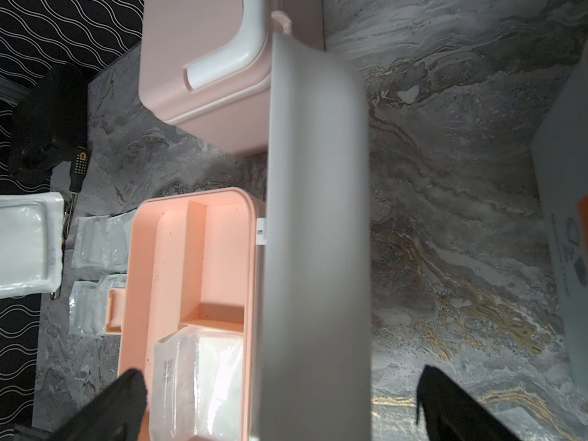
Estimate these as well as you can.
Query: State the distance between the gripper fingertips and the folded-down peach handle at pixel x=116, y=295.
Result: Distance is 0.316 meters.
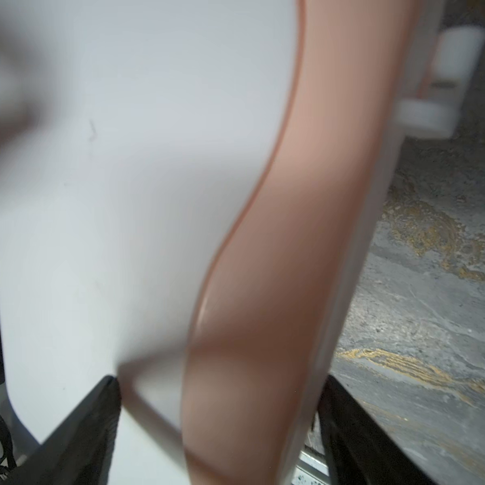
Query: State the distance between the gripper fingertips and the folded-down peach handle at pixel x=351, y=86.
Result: Distance is 0.092 meters.
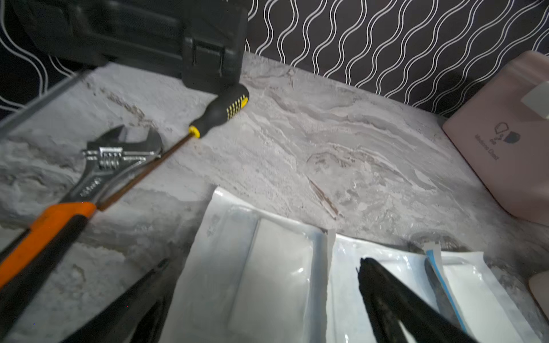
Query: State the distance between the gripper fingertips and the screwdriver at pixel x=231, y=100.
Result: Distance is 0.185 meters.
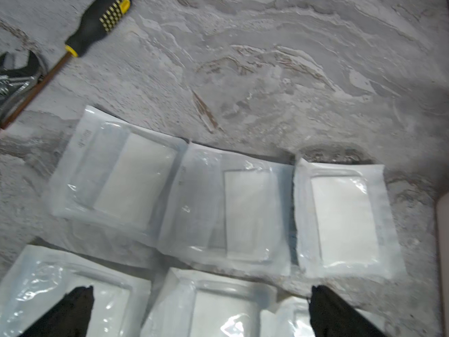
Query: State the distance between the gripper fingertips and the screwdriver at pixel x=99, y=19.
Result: Distance is 0.275 meters.
